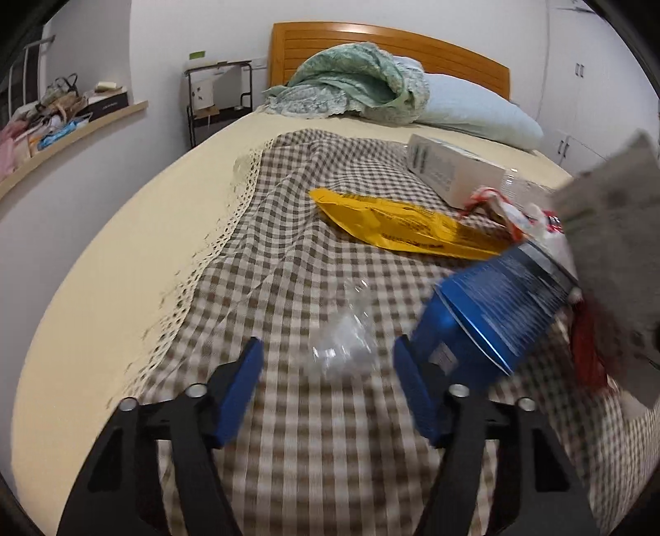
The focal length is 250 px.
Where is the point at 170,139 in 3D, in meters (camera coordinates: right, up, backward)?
(-0.915, 0.804, -1.111)

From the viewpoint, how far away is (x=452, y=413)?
6.4 cm

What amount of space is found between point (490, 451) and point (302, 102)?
3.239 feet

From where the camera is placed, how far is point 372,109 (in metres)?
0.735

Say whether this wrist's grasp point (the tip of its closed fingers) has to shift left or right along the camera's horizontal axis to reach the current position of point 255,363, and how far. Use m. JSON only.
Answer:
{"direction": "left", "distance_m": 0.030}

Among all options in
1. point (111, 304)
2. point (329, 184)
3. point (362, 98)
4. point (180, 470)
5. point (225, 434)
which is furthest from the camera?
point (362, 98)

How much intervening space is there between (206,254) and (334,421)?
179 millimetres

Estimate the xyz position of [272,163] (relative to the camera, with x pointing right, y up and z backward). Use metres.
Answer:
(-0.072, 0.148, -0.302)

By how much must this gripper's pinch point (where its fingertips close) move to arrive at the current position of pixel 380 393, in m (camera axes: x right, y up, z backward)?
(0.031, -0.033, -0.005)

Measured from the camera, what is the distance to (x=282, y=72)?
1.175 meters

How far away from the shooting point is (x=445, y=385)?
0.251ft

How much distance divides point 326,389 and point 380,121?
0.923 m

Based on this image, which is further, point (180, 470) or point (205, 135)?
point (205, 135)

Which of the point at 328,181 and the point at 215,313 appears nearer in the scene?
the point at 215,313

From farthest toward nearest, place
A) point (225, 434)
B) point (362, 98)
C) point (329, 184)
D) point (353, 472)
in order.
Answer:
point (362, 98) → point (329, 184) → point (353, 472) → point (225, 434)

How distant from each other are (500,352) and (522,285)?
5.6 cm

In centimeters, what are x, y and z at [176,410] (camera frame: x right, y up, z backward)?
(-4.7, -4.1, -6.0)

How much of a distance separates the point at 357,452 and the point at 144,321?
175 millimetres

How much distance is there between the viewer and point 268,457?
0.104 m

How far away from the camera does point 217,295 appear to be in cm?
17.8

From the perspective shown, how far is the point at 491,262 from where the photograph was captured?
0.436 feet

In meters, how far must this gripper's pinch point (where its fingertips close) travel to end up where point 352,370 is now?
0.026

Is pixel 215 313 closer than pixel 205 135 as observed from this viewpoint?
Yes

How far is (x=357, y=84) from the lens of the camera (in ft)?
2.244

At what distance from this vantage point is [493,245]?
22.8 centimetres

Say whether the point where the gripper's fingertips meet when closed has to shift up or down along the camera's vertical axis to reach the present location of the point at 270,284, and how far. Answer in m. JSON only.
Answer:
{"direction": "up", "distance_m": 0.030}

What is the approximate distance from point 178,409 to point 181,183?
15.19 inches
